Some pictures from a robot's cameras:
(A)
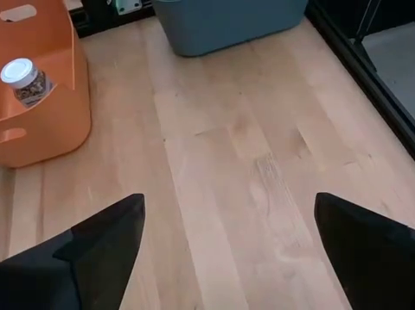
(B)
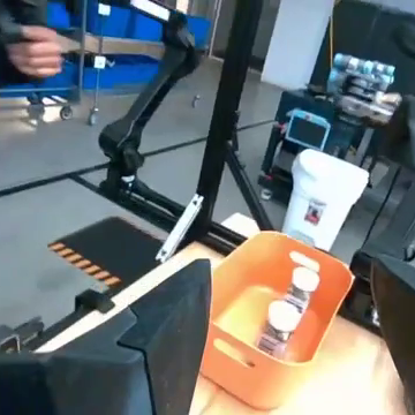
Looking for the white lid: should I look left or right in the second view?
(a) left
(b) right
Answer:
b
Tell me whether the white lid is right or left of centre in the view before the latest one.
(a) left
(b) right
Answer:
a
